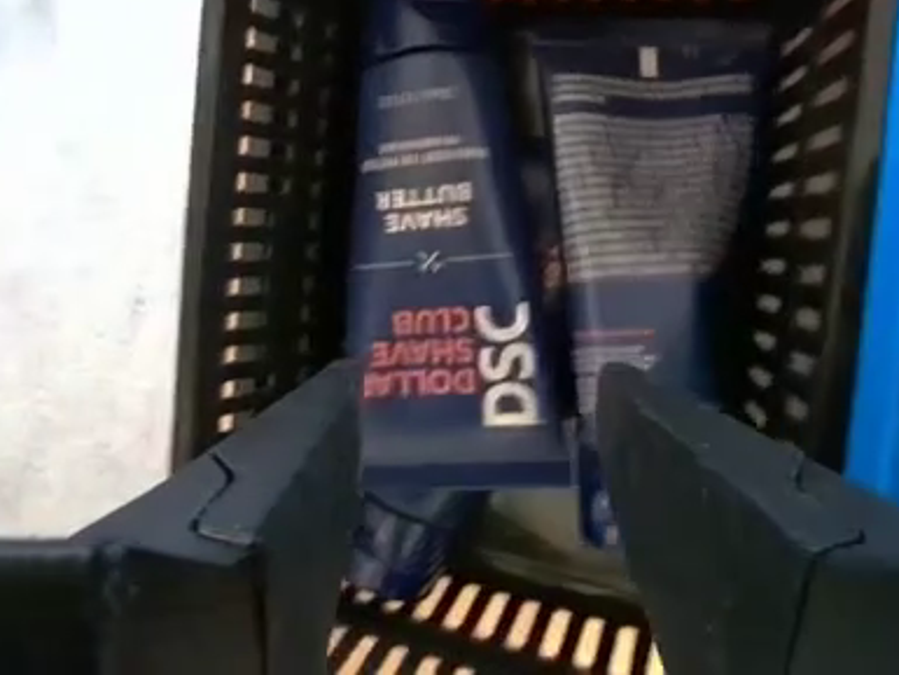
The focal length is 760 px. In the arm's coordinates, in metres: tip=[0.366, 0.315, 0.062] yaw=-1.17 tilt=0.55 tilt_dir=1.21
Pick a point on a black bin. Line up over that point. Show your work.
Black bin: at (248, 185)
Where the gripper would land: (539, 367)
Error right in the picture ≈ -0.054 m
Error up in the picture ≈ 0.035 m
Picture right, in the arm's axes = (cos(yaw), sin(yaw)) = (cos(-1.17), sin(-1.17)) = (0.390, -0.921)
Picture up, in the arm's axes = (-sin(yaw), cos(yaw)) = (0.921, 0.390)
Move = error right · picture right + error up · picture up = -0.054 · (0.390, -0.921) + 0.035 · (0.921, 0.390) = (0.011, 0.063) m
New position = tip + move = (0.366, 0.315) + (0.011, 0.063) = (0.377, 0.378) m
Distance to move = √(0.011² + 0.063²) = 0.064 m
Lined up before moving (within 0.02 m)? 0.064 ≥ 0.02, so no
